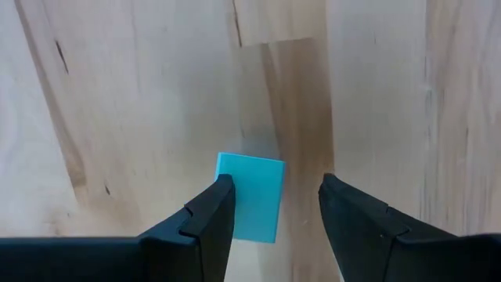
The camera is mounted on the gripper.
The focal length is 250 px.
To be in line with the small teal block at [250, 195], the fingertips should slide 0.011 m left.
